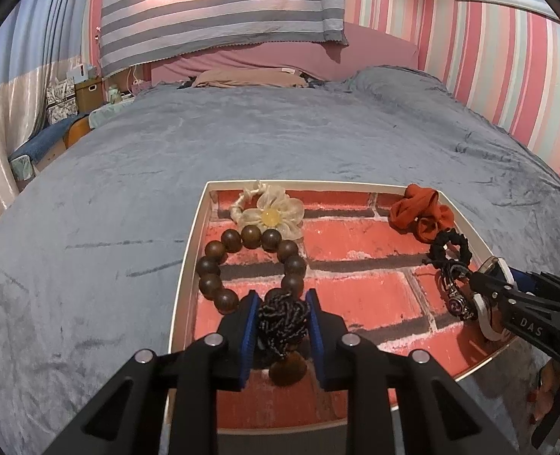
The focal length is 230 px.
depth from camera for the point at [334, 265]
Measure in cm.
=> 21.8 cm.
Of the two, the point at [235, 343] and the point at [270, 130], which one is farther back?
=> The point at [270, 130].
Do you think the point at [339, 427] or the point at [350, 38] is closer to the camera?
=> The point at [339, 427].
Can you tell how far the point at [451, 82] is from the camera? Measure in cm.
=> 105.1 cm.
Looking at this photo, what's the depth of the point at [363, 86]? Measure in cm.
=> 114.0 cm.
The point at [334, 265] from the point at [339, 427], distance? Measure in cm.
=> 14.9 cm.
